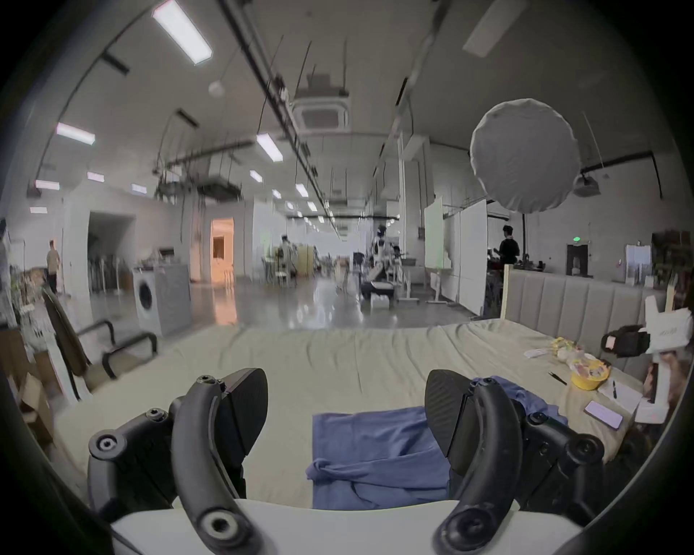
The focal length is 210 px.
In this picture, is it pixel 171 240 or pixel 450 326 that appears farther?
pixel 171 240

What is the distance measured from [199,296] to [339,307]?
345.8 centimetres

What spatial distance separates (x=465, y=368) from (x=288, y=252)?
6242mm

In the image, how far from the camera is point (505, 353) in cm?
70.3

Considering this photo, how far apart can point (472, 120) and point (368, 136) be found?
339.3 cm

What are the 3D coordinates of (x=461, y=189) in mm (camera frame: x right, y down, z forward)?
(4063, -3169, 6213)

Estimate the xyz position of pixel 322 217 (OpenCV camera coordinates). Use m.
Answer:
(-0.897, -2.251, 7.335)

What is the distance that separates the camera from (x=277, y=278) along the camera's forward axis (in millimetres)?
5726

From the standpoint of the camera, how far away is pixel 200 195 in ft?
18.284

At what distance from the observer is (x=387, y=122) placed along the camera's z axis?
196.71 inches

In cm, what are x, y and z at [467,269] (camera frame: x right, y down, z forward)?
(204.5, -16.0, 312.7)

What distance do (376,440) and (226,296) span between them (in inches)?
196.70

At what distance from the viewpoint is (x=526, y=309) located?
95.3 centimetres

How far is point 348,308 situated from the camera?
3.703 m

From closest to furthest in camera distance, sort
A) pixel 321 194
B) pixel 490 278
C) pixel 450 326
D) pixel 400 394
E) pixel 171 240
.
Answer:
pixel 400 394
pixel 450 326
pixel 490 278
pixel 171 240
pixel 321 194

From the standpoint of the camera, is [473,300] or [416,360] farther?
[473,300]

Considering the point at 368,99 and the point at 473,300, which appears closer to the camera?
the point at 473,300

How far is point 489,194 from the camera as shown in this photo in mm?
1166

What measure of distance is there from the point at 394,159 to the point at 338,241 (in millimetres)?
3659

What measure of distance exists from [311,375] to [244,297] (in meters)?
4.324

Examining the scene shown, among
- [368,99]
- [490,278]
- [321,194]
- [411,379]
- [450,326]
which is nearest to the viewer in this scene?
[411,379]

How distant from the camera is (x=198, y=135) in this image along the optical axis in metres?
4.533

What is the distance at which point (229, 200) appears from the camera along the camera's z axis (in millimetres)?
6327
